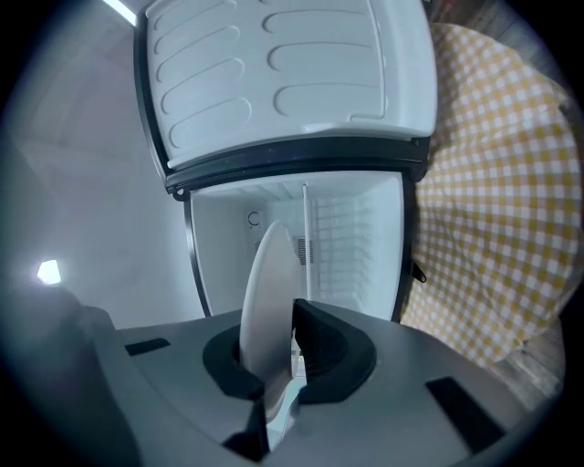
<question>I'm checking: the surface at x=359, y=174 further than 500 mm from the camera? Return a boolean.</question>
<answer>false</answer>
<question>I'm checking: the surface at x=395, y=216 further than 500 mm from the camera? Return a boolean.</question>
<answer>false</answer>
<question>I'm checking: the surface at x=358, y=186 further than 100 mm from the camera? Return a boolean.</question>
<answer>true</answer>
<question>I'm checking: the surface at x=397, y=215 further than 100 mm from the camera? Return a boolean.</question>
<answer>true</answer>
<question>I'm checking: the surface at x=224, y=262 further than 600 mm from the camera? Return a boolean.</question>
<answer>false</answer>
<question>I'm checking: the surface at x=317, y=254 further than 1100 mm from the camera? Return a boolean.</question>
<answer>false</answer>
